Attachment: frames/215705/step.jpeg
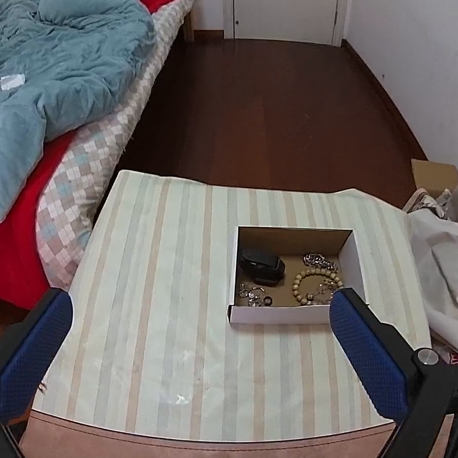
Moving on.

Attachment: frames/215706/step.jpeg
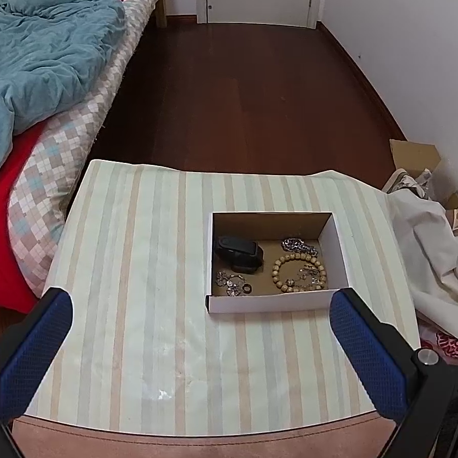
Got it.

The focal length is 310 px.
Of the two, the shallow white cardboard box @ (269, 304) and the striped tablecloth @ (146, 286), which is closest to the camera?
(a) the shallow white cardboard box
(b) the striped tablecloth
a
